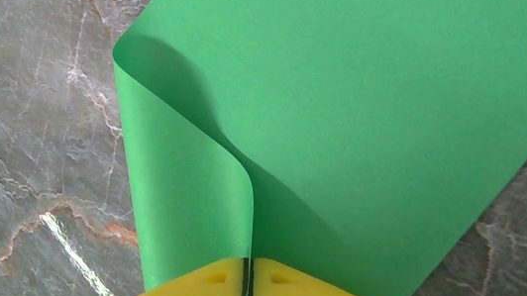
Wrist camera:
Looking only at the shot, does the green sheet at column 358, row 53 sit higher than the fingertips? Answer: yes
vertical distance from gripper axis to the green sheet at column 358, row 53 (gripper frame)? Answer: up: 52 millimeters
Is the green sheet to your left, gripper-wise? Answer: no
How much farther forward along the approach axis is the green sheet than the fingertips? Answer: 12 millimeters
